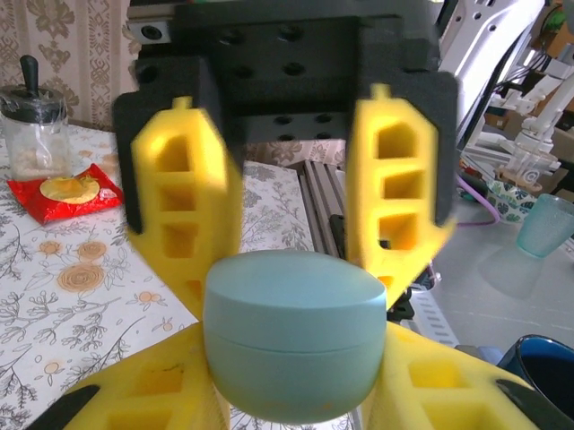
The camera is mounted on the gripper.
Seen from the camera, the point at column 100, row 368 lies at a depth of 27.2 centimetres.
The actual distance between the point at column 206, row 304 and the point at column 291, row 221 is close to 45.1 centimetres.
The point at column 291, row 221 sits 52.2 centimetres from the camera.
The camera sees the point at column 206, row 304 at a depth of 7.1 centimetres.
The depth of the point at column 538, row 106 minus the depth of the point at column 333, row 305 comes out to 107.8 centimetres.
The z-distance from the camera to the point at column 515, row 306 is 48.4 centimetres.
